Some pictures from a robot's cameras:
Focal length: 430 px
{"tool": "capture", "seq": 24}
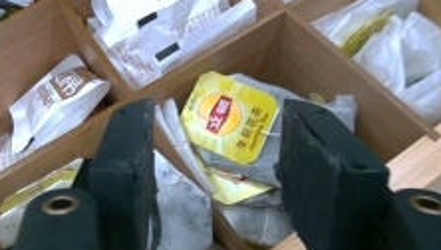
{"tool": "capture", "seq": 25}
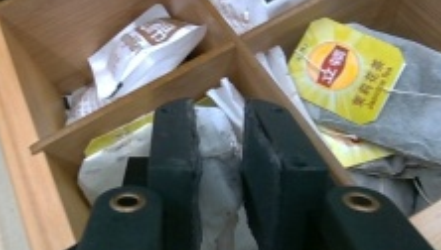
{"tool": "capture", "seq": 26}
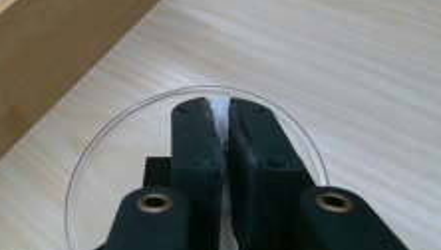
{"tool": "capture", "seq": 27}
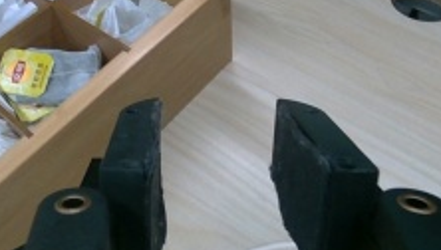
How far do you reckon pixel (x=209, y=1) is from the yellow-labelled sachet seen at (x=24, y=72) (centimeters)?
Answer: 11.8
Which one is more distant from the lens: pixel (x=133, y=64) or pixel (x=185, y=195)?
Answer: pixel (x=185, y=195)
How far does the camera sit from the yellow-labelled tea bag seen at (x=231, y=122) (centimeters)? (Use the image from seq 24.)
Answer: 15.9
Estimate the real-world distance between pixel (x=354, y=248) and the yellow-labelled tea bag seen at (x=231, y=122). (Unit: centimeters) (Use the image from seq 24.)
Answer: 8.8
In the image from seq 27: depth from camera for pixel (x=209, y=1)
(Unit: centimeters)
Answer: 25.7
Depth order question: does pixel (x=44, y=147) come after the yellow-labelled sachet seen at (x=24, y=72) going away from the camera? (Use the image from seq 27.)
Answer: No
